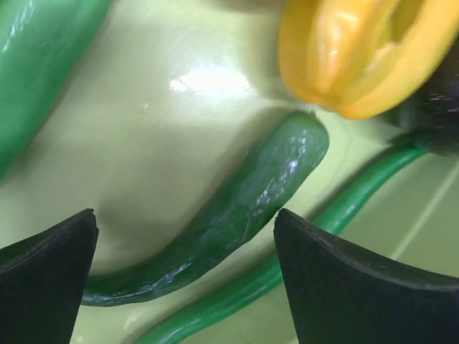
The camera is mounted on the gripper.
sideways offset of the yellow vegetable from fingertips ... Right: 66 mm
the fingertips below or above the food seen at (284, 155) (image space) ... Below
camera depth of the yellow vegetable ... 113 mm
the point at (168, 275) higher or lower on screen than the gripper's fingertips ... Lower
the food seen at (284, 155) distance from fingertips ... 53 mm
